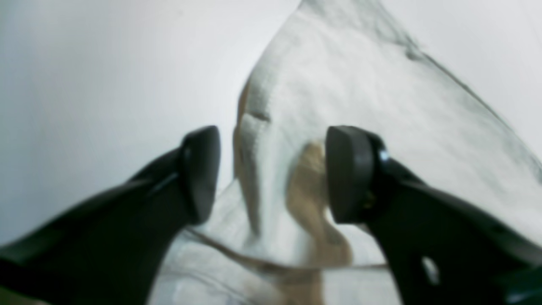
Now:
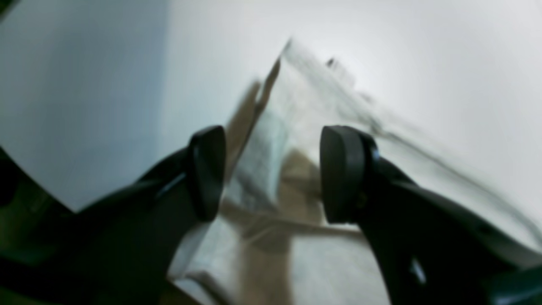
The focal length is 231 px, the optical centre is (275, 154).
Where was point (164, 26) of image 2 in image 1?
out of view
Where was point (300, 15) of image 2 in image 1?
[131, 93]
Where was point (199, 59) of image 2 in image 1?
out of view
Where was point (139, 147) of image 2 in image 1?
out of view
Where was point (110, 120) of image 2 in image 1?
out of view
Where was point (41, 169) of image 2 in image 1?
out of view
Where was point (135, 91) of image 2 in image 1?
out of view
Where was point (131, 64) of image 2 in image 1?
out of view
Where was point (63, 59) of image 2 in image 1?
out of view
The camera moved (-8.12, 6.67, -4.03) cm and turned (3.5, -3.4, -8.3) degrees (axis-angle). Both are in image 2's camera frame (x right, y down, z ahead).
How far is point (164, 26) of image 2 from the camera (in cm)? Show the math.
Match in image 1: out of view, so can't triangulate
Estimated depth ≈ 14.8 cm
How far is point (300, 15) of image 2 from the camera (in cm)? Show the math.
Match in image 1: (131, 93)
Lens distortion: small
With the camera's turn undone = (131, 93) rotated by (-3.5, 3.4, 8.3) degrees = (160, 91)
Parallax in x = 160 - 300 = -140 px
Pixels from centre = 160 - 275 = -115 px
Depth = (focal length · move right - pixels from centre · move ahead) / parallax = (231 · (-8.12) - (-115) · (-4.03)) / (-140) = (-1875.72 - 463.45) / (-140) = -2339.17 / (-140) = 16.7 cm
